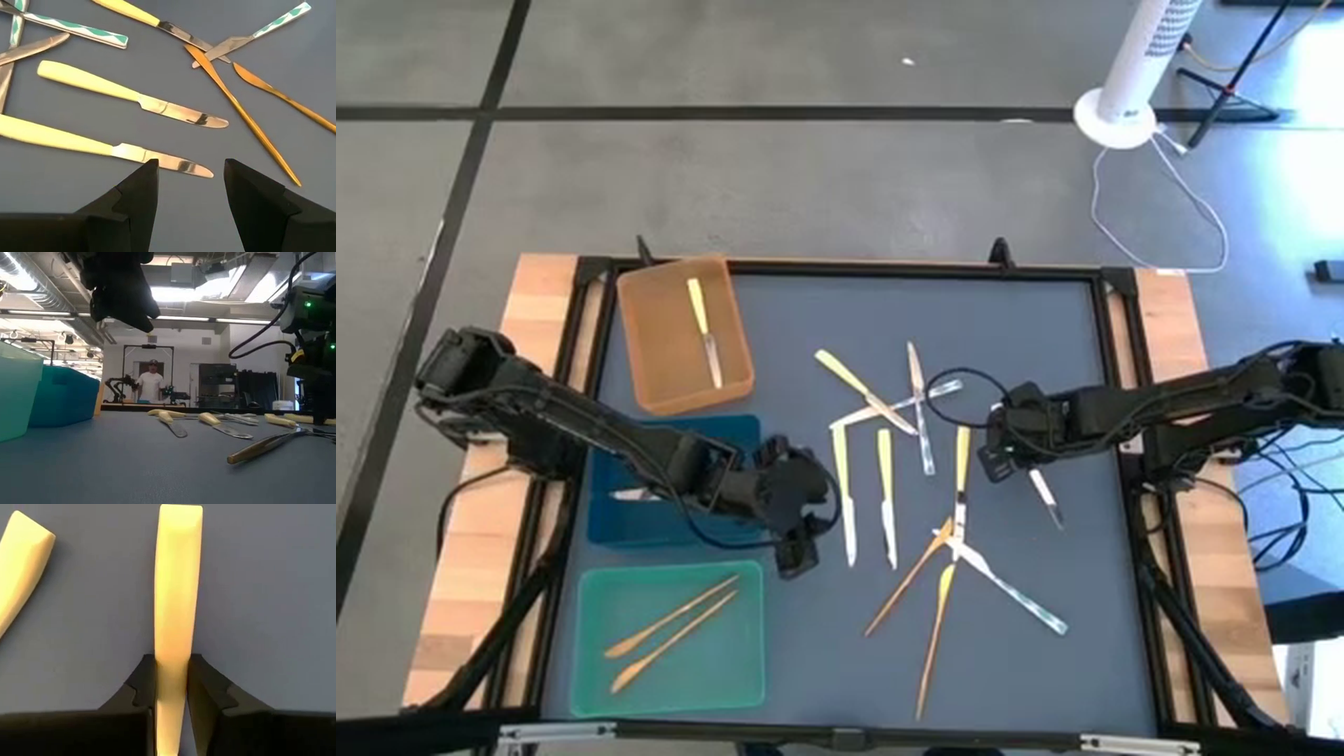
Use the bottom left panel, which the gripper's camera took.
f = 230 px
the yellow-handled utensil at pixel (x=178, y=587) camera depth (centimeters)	8.8
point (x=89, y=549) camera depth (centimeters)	10.1
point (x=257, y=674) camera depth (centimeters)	10.9
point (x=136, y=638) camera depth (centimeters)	10.5
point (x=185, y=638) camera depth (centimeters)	9.6
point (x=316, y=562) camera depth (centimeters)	10.8
